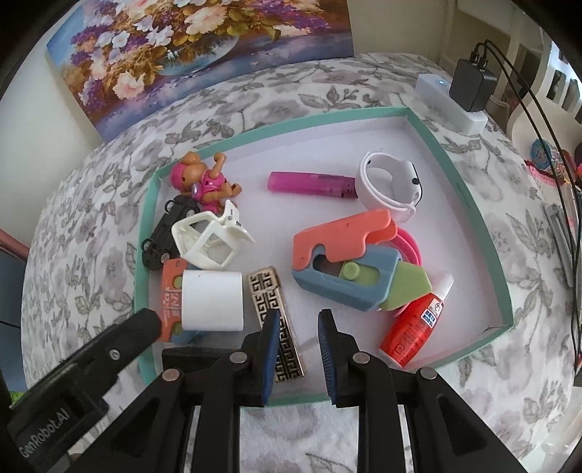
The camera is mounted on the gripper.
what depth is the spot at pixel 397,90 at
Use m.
About 0.231 m.
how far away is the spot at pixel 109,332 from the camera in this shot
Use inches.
About 2.9 in.
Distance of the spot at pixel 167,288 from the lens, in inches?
About 6.3 in.
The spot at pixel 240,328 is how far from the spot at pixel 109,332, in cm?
About 8.6 cm.
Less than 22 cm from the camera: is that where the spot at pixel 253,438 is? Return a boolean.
True
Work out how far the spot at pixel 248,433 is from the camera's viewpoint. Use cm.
About 13.5 cm.
